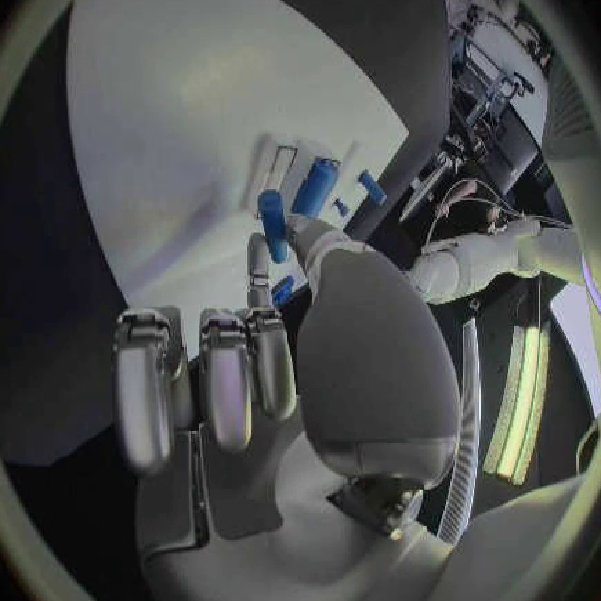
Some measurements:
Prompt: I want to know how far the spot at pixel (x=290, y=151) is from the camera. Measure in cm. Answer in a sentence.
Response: I'd say 11.2 centimetres.

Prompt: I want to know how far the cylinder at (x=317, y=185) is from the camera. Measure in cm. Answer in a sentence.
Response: I'd say 13.9 centimetres.

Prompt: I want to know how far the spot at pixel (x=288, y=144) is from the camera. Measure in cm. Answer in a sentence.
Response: I'd say 10.8 centimetres.

